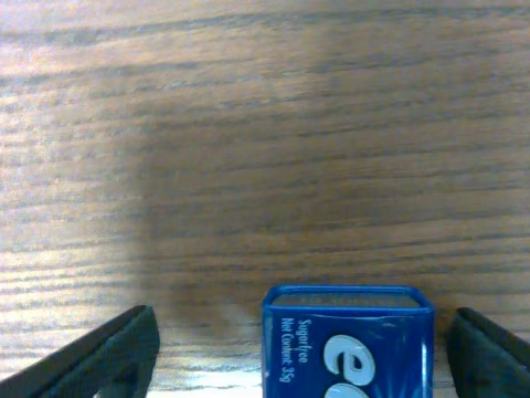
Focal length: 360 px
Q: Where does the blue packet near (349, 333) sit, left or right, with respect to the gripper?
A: right
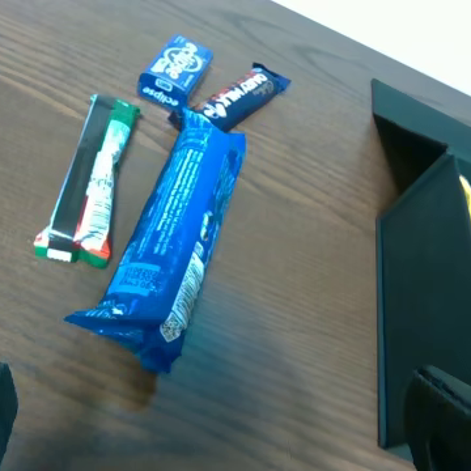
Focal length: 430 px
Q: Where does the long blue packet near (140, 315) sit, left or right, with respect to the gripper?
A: left
